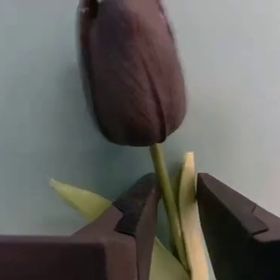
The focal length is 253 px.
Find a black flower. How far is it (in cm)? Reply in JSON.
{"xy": [131, 71], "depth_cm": 6.3}
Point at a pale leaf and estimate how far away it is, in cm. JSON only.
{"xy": [186, 203], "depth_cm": 9.7}
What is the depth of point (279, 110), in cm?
10.7
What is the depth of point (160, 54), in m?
0.065
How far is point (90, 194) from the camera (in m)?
0.094
